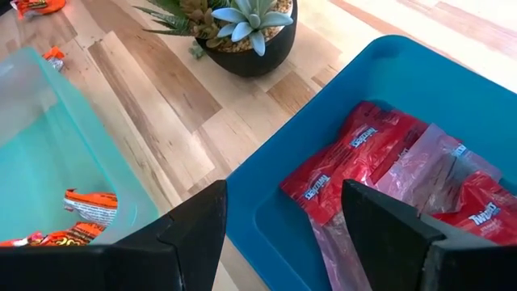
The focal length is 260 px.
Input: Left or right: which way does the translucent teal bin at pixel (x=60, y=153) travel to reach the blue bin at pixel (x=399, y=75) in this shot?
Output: right
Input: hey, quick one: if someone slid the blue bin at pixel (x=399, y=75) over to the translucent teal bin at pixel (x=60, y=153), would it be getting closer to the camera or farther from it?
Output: farther
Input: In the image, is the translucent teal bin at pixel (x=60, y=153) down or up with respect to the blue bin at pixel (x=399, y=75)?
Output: down
